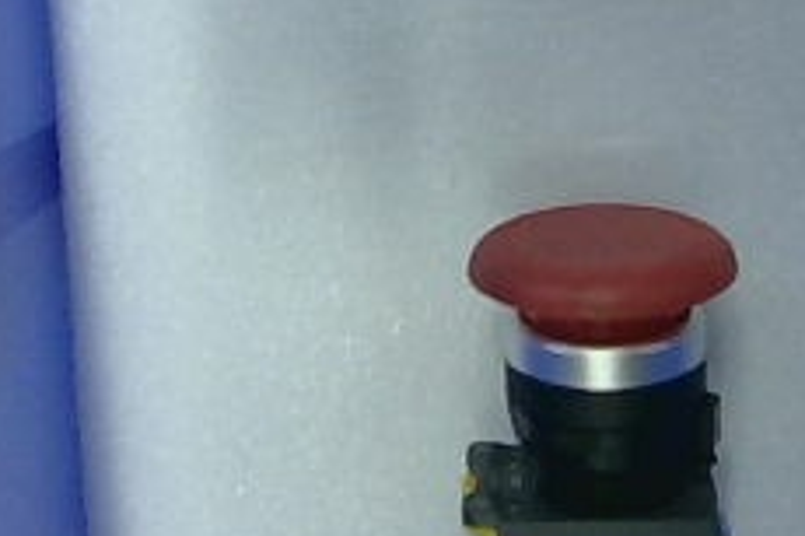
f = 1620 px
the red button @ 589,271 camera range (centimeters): 22.1
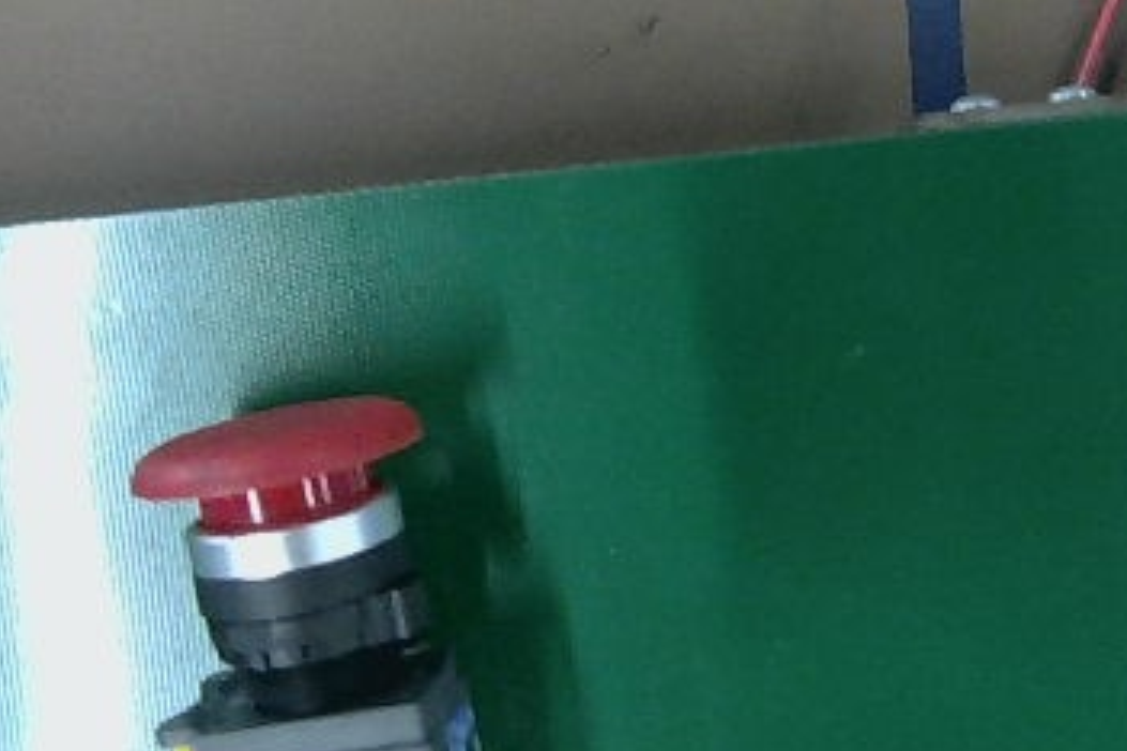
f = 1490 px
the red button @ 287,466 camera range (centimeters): 20.5
